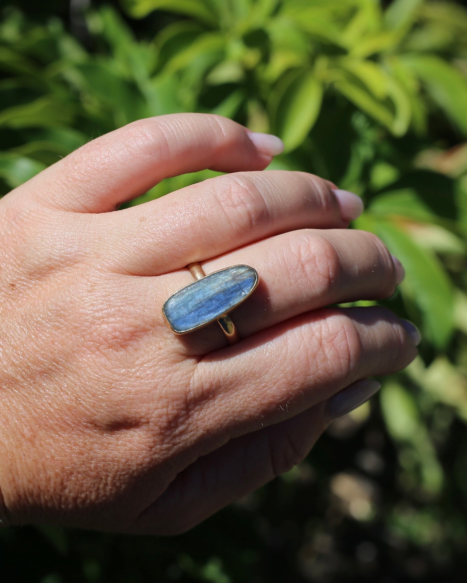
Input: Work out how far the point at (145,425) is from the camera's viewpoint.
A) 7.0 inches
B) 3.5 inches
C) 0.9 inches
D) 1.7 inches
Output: A) 7.0 inches
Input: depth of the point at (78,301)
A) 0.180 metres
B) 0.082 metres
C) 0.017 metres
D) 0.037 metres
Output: A) 0.180 metres
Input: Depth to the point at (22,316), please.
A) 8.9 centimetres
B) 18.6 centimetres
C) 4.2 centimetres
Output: B) 18.6 centimetres
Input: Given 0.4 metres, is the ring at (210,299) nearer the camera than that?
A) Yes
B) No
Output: A) Yes
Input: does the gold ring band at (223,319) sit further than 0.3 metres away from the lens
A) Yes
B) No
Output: B) No
